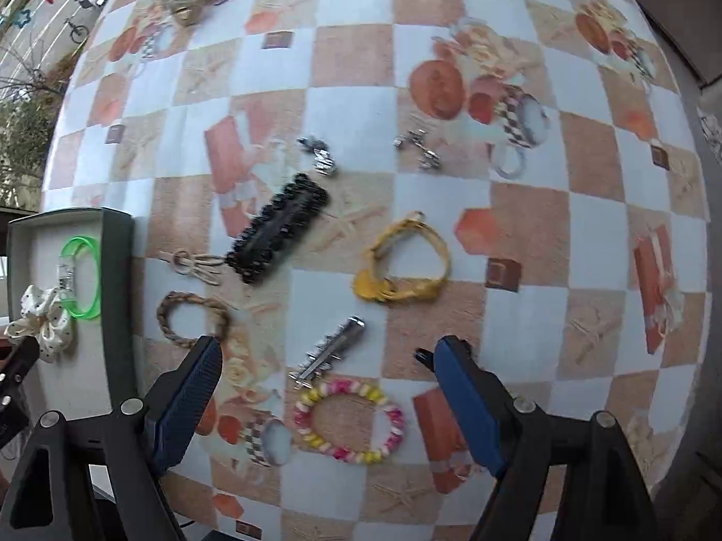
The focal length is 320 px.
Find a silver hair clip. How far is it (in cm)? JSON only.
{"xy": [334, 344], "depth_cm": 19.6}
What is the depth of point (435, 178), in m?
0.20
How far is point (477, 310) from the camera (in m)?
0.19
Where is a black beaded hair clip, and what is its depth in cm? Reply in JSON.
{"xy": [284, 218], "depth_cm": 20.6}
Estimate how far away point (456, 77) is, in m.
0.19
